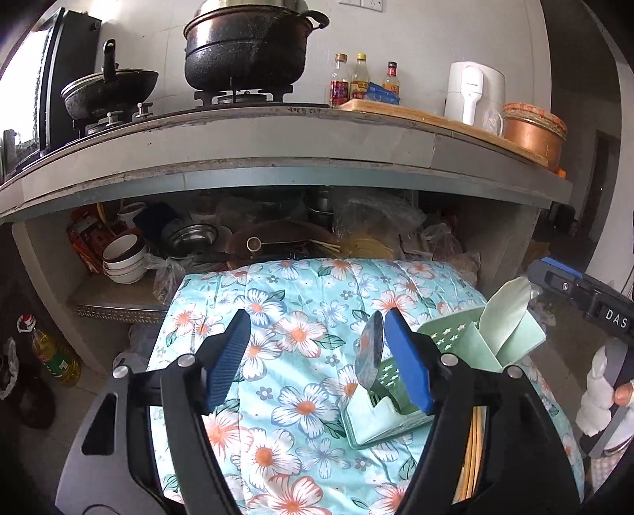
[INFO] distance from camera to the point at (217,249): 590 mm
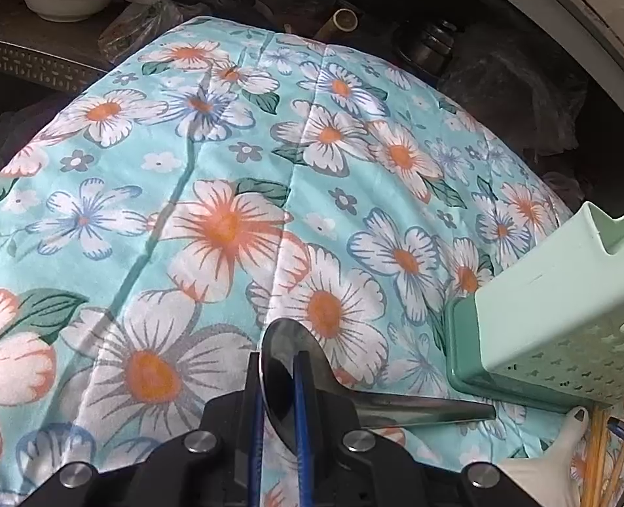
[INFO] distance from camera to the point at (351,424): 89 mm
